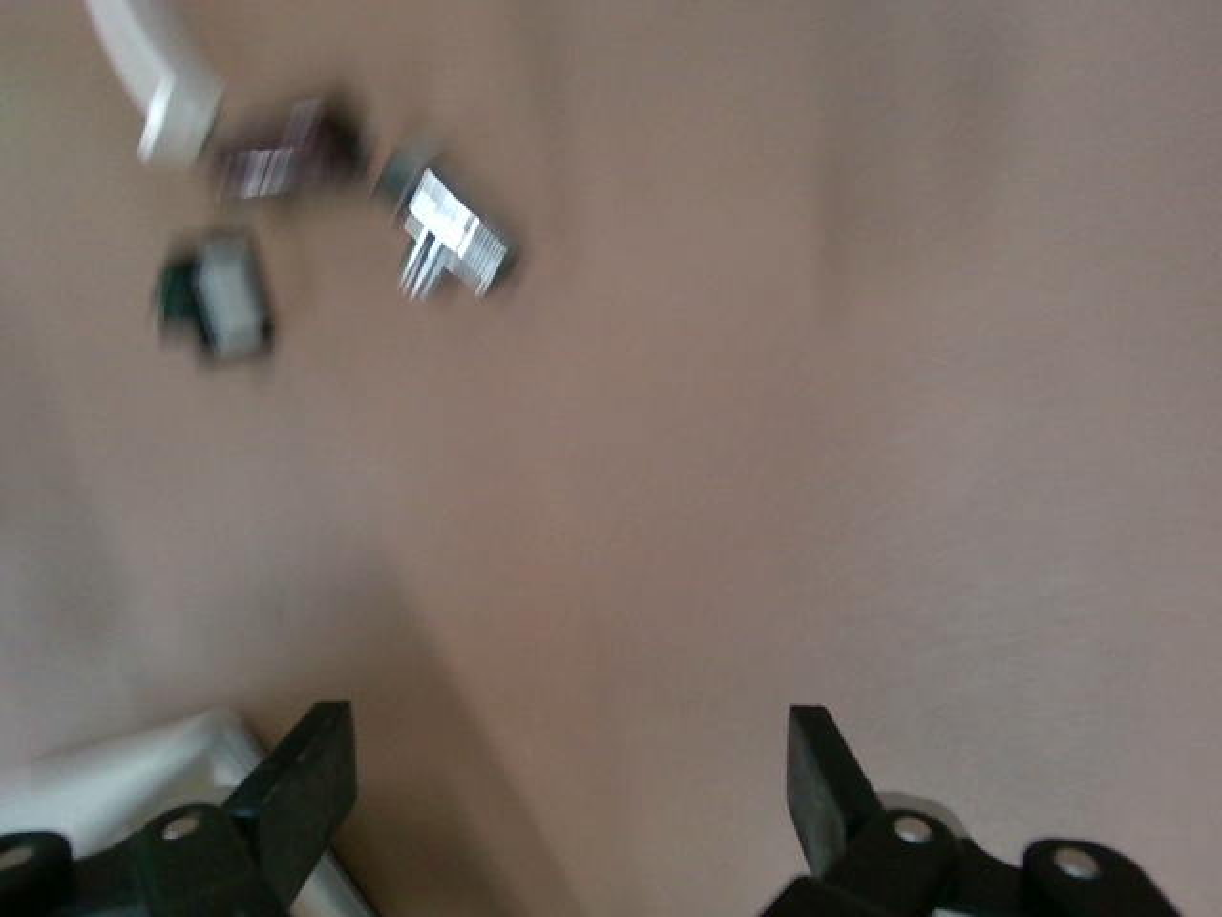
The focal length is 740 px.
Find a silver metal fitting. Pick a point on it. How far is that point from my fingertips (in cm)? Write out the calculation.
Where the fingertips would meet: at (570, 746), depth ~ 16.4 cm
Silver metal fitting: at (455, 243), depth ~ 28.7 cm
Forward = object depth - fingertip depth = 28.7 - 16.4 = 12.3 cm
Right of the fingertips ~ -5.3 cm
Down from the fingertips ~ -14.9 cm
Distance = sqrt(forward**2 + right**2 + down**2) = sqrt(12.3**2 + (-5.3)**2 + (-14.9)**2) = 20.0 cm
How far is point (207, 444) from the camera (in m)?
0.402
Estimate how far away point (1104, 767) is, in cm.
27.8
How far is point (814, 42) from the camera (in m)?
0.231
